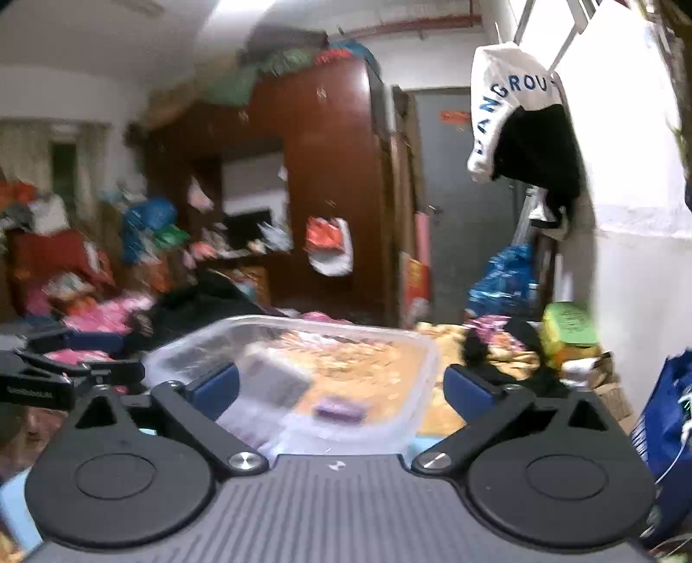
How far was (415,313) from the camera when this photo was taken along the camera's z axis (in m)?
2.602

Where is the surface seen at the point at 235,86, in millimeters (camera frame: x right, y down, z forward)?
(-1011, -1921, 2472)

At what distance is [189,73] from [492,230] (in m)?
3.757

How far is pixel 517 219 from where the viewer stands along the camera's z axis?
7.689ft

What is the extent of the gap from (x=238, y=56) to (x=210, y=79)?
37.9 centimetres

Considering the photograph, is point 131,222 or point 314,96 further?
point 131,222

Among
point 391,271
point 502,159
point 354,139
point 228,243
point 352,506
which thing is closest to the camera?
point 352,506

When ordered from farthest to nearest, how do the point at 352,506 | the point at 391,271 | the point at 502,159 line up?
1. the point at 391,271
2. the point at 502,159
3. the point at 352,506

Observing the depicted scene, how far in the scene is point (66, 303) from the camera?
6.607 ft

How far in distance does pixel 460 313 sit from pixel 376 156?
4.794 feet

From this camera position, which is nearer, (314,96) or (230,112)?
(314,96)

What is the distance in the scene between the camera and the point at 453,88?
94.19 inches

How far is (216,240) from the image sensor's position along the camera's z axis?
10.224 ft

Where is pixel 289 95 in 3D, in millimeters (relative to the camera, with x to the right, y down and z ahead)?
(-454, -1664, 2367)

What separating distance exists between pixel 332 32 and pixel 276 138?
1365 millimetres

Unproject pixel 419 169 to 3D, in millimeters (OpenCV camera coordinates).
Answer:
(651, -1022, 2533)

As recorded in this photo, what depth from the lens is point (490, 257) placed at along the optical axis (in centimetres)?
246.4

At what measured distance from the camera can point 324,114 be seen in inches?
91.51

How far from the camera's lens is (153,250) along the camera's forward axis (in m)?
2.784

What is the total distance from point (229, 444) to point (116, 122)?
4525 millimetres

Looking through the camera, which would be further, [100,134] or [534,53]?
[100,134]

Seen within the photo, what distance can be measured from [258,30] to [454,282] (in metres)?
3.107

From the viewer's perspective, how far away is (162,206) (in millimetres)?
2821
